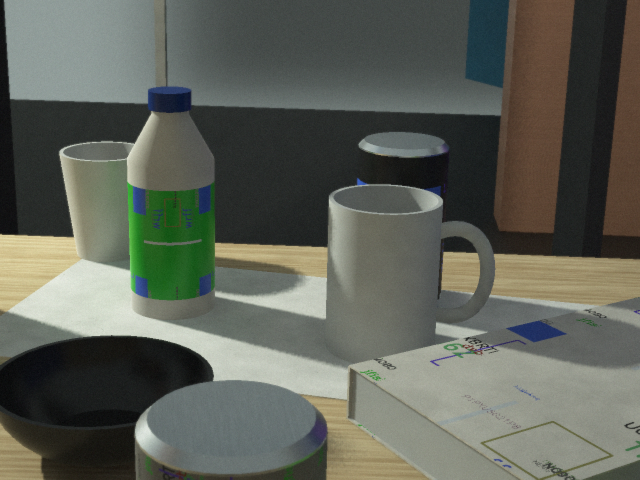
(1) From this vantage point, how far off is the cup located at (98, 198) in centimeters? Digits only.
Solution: 88.3
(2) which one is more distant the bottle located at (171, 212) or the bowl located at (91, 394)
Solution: bottle
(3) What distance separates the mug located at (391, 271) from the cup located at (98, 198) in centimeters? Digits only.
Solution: 29.2
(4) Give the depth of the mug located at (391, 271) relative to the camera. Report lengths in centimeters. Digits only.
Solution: 70.1
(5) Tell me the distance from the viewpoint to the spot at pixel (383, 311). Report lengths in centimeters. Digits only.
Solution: 70.9
